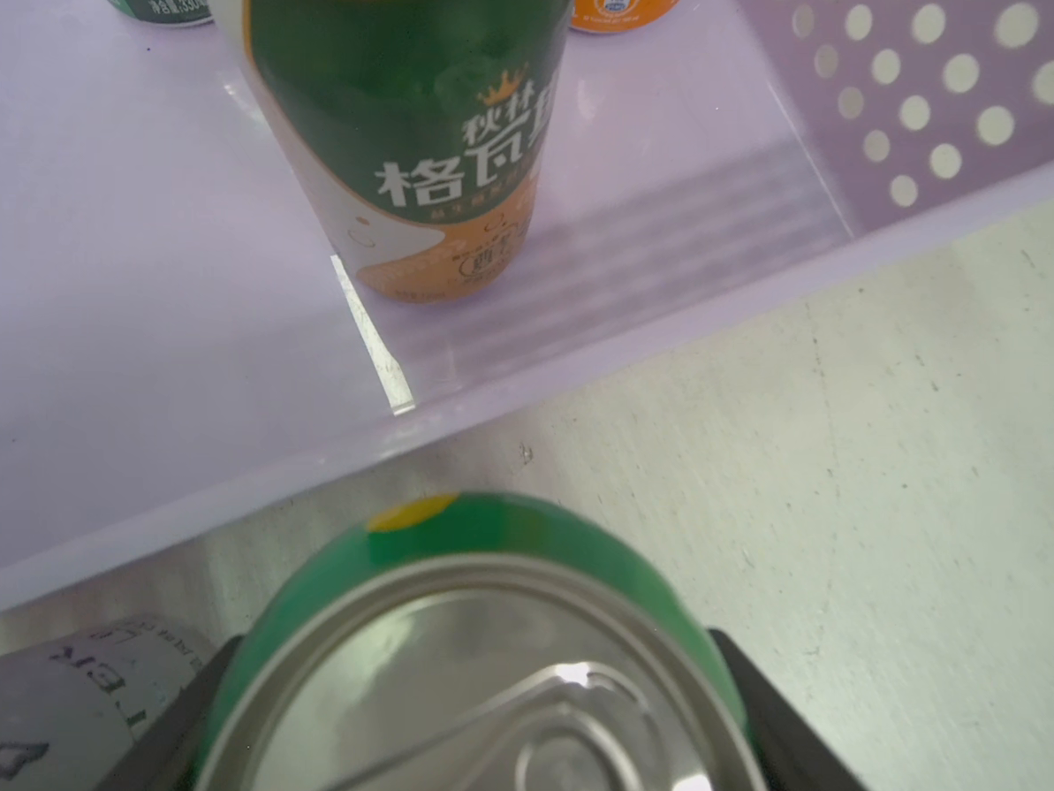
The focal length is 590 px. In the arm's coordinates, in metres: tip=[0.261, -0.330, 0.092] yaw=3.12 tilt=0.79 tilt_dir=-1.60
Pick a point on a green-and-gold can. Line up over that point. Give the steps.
Green-and-gold can: pixel (403, 110)
Spot straight below the gripper: (449, 594)
Gap right in the picture ≈ -0.007 m
Gap up in the picture ≈ 0.077 m
Picture right, in the arm's axes = (cos(yaw), sin(yaw)) = (cos(3.12), sin(3.12)) = (-1.000, 0.022)
Picture up, in the arm's axes = (-sin(yaw), cos(yaw)) = (-0.022, -1.000)
Move = gap right × picture right + gap up × picture up = -0.007 × (-1.000, 0.022) + 0.077 × (-0.022, -1.000) = (0.005, -0.077) m
Goal = tip + move = (0.261, -0.330) + (0.005, -0.077) = (0.266, -0.407) m
Distance to move = √(0.005² + (-0.077)²) = 0.077 m
Lined up before moving (within 0.02 m)? 0.077 ≥ 0.02, so no
